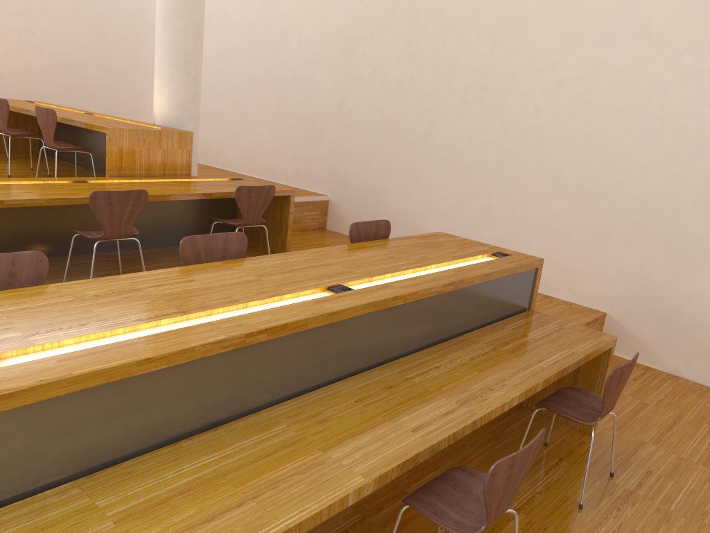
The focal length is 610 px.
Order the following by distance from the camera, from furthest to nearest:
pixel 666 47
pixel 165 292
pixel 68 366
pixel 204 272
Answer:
pixel 666 47
pixel 204 272
pixel 165 292
pixel 68 366

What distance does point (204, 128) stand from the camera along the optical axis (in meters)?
8.14

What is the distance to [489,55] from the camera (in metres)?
5.32

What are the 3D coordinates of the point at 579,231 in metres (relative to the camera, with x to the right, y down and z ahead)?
(1.82, -0.28, 4.98)

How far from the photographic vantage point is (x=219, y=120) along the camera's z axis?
7.92 metres

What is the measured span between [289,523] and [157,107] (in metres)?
4.89

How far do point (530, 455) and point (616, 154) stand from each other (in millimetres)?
3379

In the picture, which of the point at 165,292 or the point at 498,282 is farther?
the point at 498,282

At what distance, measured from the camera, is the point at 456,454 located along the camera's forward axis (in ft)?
10.4

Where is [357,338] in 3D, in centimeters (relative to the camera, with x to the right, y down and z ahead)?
(1, 29, 252)

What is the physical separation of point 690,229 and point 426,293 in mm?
2679

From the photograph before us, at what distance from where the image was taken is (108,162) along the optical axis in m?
4.83

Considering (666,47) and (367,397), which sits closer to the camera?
(367,397)

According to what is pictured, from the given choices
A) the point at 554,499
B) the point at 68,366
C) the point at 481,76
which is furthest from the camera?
the point at 481,76

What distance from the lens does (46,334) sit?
1.84 meters

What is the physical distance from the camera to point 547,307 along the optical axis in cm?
487

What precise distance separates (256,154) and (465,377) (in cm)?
546

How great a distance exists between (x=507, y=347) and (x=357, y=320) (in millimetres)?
965

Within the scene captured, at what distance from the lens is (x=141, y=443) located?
1.84 meters

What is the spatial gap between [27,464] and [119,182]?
3.40 meters

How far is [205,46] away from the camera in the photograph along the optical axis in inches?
312

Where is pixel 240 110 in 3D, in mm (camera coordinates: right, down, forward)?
(-1421, -1936, 7614)

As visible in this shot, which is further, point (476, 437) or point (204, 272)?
point (476, 437)
